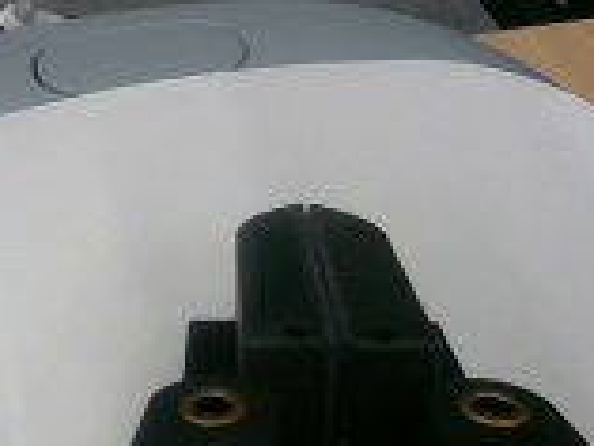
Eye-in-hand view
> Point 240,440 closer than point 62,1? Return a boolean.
true
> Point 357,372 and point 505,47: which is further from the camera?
point 505,47
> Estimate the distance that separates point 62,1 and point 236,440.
roughly 1495 millimeters
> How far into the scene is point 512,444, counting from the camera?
roughly 71 millimeters
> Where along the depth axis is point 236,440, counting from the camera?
roughly 68 millimeters
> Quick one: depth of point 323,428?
roughly 82 millimeters
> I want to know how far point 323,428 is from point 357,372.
roughly 7 millimeters
